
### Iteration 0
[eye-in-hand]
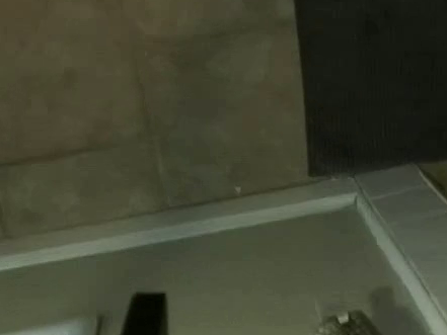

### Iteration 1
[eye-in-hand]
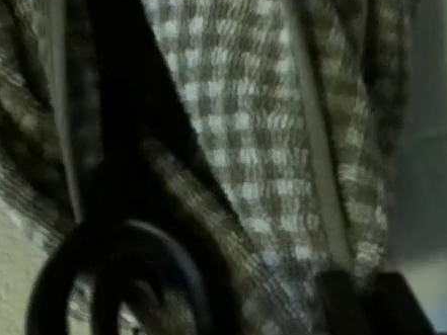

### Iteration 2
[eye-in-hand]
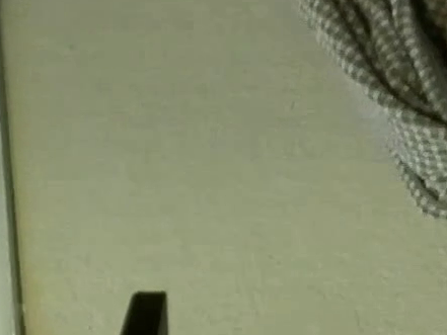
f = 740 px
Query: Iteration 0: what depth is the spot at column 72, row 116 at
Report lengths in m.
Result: In camera coordinates, the spot at column 72, row 116 has a depth of 1.3 meters.
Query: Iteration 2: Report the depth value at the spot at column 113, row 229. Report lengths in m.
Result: The spot at column 113, row 229 has a depth from the camera of 0.6 meters.
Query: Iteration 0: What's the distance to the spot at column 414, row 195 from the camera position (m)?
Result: The spot at column 414, row 195 is at a depth of 1.3 meters.
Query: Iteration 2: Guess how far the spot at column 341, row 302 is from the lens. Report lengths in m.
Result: Looking through the camera, the spot at column 341, row 302 is about 0.5 meters away.
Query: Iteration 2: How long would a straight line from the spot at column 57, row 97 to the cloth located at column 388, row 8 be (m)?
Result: The distance from the spot at column 57, row 97 to the cloth located at column 388, row 8 is 0.3 meters.
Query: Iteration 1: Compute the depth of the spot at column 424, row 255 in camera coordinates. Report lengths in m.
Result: Measured from the camera, the spot at column 424, row 255 is 0.3 meters away.
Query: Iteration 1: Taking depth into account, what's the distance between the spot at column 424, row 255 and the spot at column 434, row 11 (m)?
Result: The straight-line distance between the spot at column 424, row 255 and the spot at column 434, row 11 is 0.1 meters.
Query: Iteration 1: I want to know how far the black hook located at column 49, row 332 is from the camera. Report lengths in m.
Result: The camera sees the black hook located at column 49, row 332 at a depth of 0.2 meters.
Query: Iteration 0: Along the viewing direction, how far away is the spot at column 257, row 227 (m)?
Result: The photo places the spot at column 257, row 227 at a depth of 1.3 meters.
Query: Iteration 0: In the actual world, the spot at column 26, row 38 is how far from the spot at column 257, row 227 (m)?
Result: The spot at column 26, row 38 and the spot at column 257, row 227 are 0.5 meters apart.
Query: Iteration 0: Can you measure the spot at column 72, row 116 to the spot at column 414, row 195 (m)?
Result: As the crow flies, the spot at column 72, row 116 to the spot at column 414, row 195 is 0.6 meters.
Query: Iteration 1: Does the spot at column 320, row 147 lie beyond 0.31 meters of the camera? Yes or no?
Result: no
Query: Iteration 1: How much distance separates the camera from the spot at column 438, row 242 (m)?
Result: The depth of the spot at column 438, row 242 is 0.3 meters.
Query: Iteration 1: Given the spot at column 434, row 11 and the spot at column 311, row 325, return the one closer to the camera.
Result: Of the spot at column 311, row 325 and the spot at column 434, row 11, the one nearer the lens is the spot at column 311, row 325.
